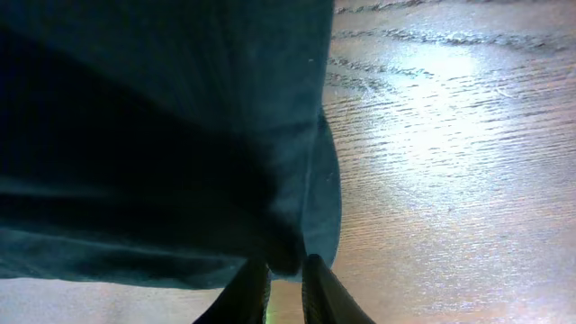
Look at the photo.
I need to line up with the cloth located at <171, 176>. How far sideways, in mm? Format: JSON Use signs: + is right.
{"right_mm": -44}
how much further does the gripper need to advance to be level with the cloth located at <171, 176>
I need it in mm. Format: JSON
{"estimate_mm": 28}
